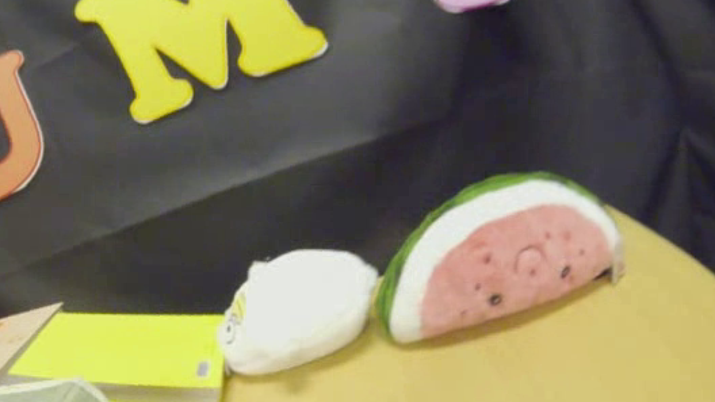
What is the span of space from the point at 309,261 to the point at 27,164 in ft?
1.78

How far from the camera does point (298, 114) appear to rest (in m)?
0.66

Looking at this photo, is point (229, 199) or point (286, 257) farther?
point (229, 199)

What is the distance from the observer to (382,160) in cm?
69.6

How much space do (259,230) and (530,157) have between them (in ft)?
1.66

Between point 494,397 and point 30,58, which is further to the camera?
point 30,58

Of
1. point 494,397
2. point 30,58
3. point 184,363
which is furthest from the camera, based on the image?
point 30,58

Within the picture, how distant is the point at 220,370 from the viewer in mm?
417

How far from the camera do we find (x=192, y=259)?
0.68 m

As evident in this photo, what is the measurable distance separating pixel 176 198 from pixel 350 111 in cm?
31.9

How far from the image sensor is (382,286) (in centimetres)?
46.6

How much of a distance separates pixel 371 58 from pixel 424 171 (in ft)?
0.70

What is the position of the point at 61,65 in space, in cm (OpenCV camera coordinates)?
(-45.1, -28.6, 57.4)

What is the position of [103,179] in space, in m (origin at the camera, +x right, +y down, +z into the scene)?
(-0.405, -0.052, 0.625)

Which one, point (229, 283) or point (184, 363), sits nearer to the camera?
point (184, 363)

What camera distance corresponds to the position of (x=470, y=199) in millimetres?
448

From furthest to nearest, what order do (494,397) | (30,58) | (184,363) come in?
(30,58) → (184,363) → (494,397)

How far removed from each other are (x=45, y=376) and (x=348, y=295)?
34.9cm

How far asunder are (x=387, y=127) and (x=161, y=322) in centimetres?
47.0

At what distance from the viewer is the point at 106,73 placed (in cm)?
59.3

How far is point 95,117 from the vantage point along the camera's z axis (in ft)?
1.98

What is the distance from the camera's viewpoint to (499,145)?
28.52 inches

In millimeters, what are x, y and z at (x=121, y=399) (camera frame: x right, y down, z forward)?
(-234, 240, 361)
